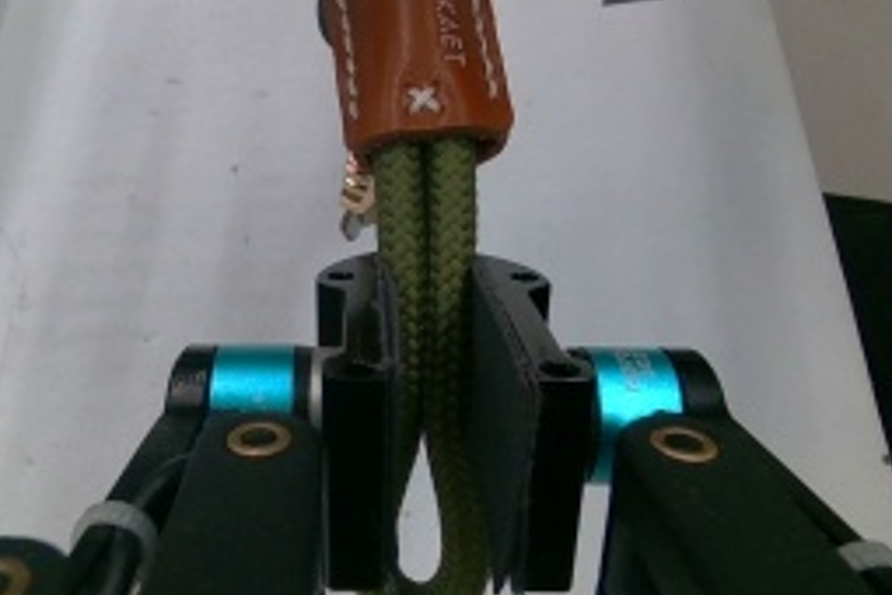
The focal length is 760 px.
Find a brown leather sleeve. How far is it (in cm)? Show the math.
Location: (400, 1)
Edges: (339, 60), (493, 29)
Span in pixels = √((493 - 339)² + (60 - 29)²) = 157 px
Actual span ≈ 1.9 cm
Depth = focal length × actual span / span in pixels = 760 × 1.9 / 157 = 9.2 cm
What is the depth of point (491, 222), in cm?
24.8
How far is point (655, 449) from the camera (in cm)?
6.6
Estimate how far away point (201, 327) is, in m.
0.233
